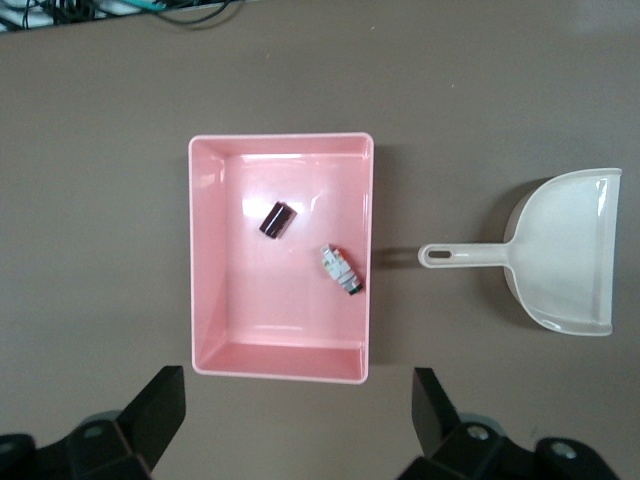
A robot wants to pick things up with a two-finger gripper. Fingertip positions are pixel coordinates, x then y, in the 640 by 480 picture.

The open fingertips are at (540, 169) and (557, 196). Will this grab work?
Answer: Yes

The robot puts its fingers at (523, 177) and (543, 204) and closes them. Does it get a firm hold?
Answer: Yes

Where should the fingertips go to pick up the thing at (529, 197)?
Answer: [[540, 174], [551, 192]]

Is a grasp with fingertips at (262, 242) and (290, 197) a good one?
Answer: Yes

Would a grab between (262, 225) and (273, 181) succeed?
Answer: No

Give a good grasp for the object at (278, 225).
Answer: [[264, 211], [289, 229]]

